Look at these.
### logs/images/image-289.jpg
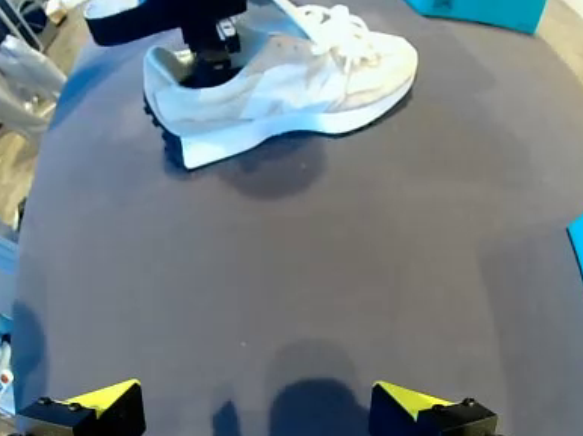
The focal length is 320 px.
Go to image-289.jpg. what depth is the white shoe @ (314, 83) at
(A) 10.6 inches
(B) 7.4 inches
(A)
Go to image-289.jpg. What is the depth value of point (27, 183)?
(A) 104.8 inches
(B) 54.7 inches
(B)
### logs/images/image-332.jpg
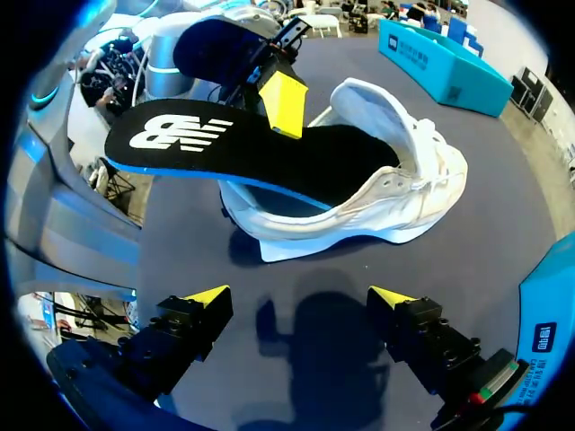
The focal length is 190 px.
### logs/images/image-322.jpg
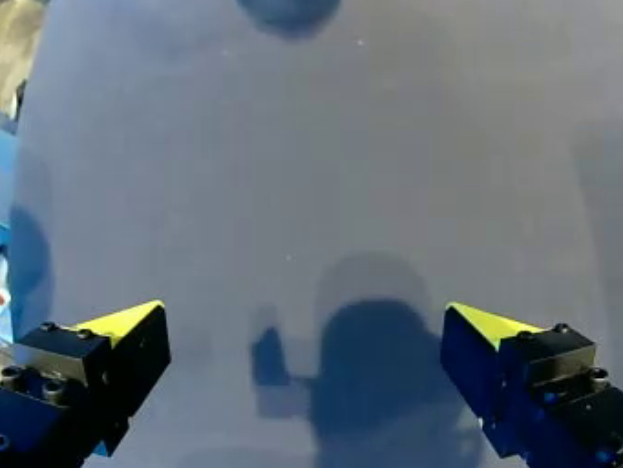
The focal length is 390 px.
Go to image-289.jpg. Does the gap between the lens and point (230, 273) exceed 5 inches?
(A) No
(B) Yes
(B)
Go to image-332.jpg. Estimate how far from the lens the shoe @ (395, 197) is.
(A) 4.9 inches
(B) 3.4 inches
(A)
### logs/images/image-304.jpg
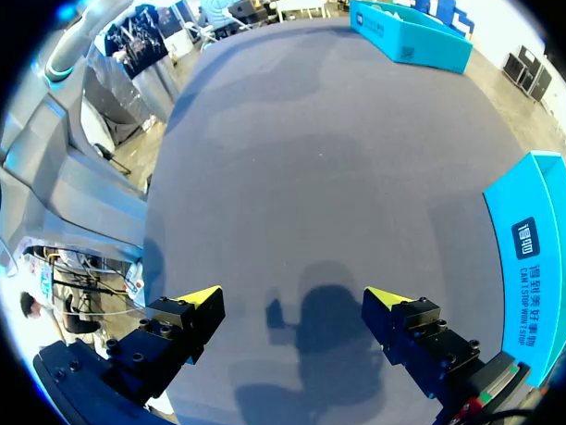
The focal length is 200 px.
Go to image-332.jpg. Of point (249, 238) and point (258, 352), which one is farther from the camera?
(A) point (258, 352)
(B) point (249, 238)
(B)
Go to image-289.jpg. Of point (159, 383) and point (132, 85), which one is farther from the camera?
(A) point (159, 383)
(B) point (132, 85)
(B)
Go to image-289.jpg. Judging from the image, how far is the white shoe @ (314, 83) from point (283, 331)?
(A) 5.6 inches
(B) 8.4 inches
(B)
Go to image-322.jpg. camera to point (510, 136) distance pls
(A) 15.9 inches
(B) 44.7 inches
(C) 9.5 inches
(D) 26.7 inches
(C)
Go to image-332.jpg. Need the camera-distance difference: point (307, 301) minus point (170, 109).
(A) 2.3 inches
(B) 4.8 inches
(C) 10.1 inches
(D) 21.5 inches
(B)
